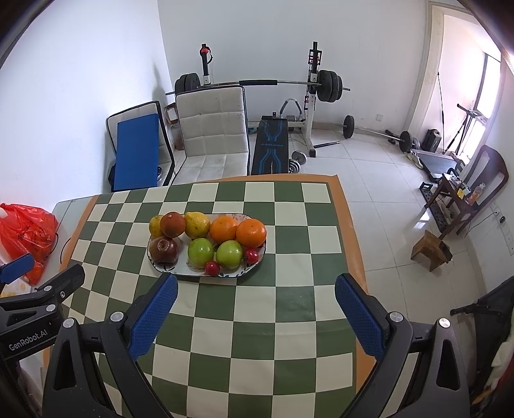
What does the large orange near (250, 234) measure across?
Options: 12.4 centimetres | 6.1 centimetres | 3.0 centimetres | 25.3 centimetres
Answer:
6.1 centimetres
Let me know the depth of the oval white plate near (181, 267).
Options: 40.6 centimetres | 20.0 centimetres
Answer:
40.6 centimetres
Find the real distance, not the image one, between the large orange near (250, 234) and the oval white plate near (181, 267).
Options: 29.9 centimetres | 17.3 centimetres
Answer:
17.3 centimetres
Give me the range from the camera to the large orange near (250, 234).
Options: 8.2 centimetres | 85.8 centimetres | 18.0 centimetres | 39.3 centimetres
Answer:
39.3 centimetres
